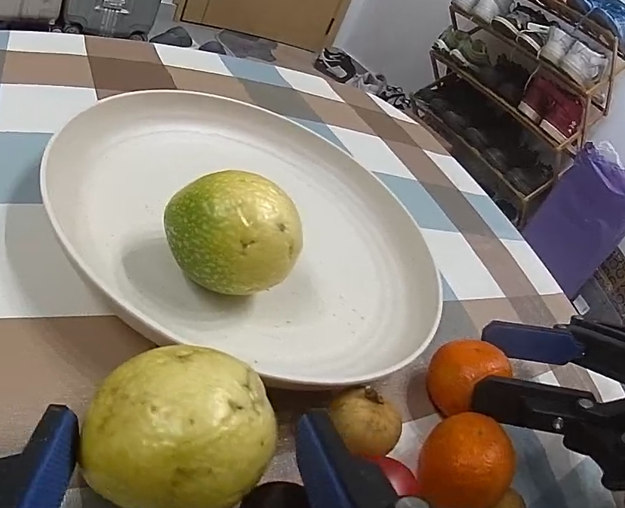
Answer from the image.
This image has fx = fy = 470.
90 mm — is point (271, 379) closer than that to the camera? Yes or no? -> No.
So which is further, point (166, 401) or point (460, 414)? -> Point (460, 414).
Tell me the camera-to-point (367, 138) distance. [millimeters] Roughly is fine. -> Approximately 484 mm.
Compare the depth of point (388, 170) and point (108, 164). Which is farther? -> Point (388, 170) is the farther one.
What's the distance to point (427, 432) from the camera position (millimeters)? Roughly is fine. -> Depth: 222 mm.
